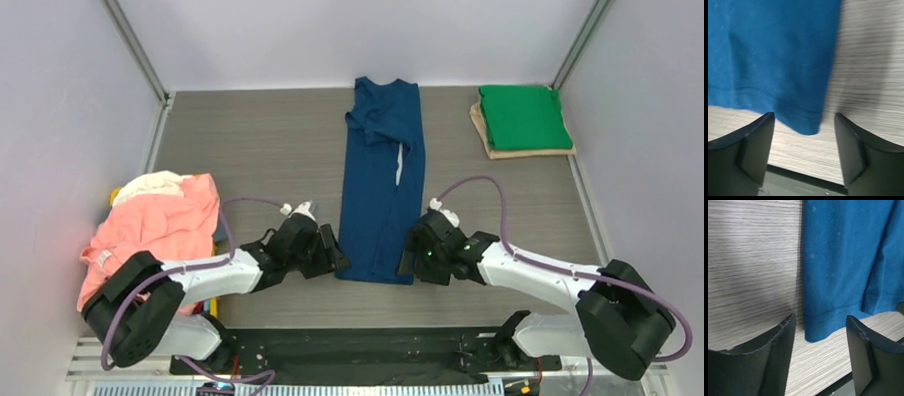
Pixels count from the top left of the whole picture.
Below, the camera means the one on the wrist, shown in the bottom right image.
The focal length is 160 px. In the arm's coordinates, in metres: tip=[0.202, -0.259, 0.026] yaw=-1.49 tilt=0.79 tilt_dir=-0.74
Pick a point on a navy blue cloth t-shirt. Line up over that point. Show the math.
Navy blue cloth t-shirt: pixel (849, 261)
Going straight down, the gripper lands at: (816, 315)
Gap right in the picture: about 0.043 m
Gap up in the picture: about 0.047 m
Picture right, in the arm's axes = (cos(yaw), sin(yaw)) = (cos(-1.49), sin(-1.49)) = (0.081, -0.997)
Picture up, in the arm's axes = (-sin(yaw), cos(yaw)) = (0.997, 0.081)
Move = gap right * picture right + gap up * picture up = 0.043 * (0.081, -0.997) + 0.047 * (0.997, 0.081) = (0.050, -0.039) m
Target = tip + move = (0.202, -0.259) + (0.050, -0.039) = (0.252, -0.298) m
Distance to move = sqrt(0.050^2 + (-0.039)^2) = 0.063 m
Lined up to begin with (within 0.02 m)? 0.063 >= 0.02, so no
